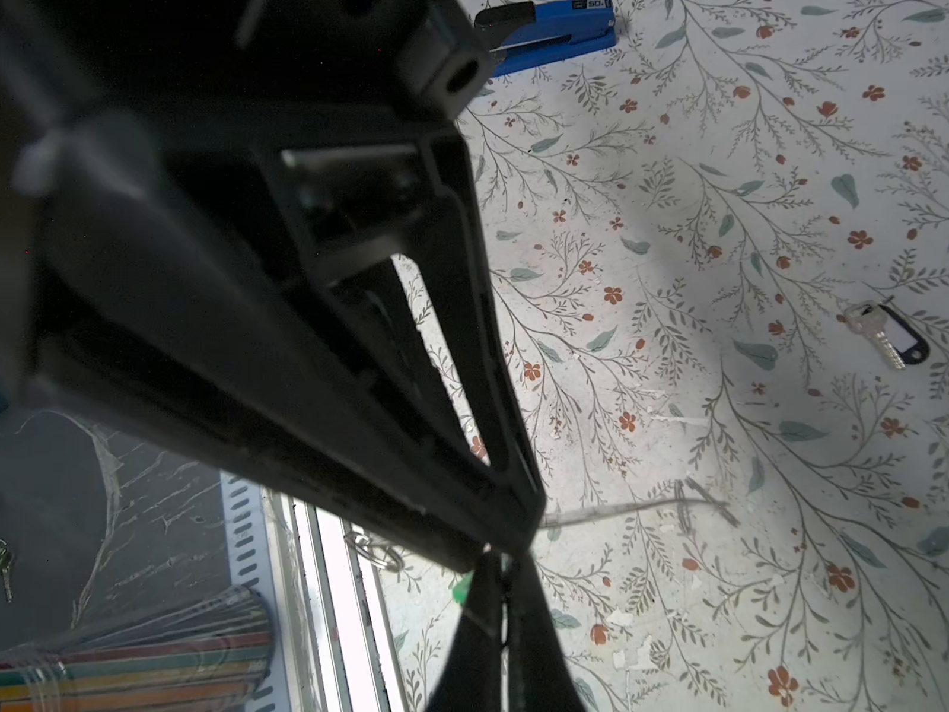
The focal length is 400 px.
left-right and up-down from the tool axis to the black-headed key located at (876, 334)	right by 28.3 cm; down by 4.1 cm
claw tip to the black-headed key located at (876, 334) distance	35.4 cm
